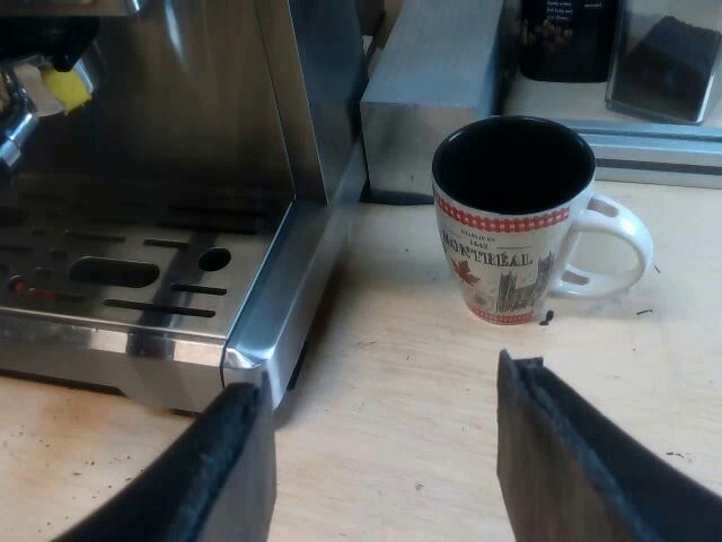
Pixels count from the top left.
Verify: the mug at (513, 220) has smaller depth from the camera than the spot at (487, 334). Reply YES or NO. YES.
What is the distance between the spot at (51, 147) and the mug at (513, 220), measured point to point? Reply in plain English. About 12.0 in apart.
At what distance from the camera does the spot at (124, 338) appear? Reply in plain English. Around 14.5 in.
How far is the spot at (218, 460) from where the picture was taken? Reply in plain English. 3.5 in from the camera.
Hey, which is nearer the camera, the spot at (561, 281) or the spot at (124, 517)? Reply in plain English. The spot at (124, 517) is the nearer one.
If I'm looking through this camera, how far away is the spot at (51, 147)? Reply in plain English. Its depth is about 17.7 in.
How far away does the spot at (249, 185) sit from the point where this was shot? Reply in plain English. 17.1 in.
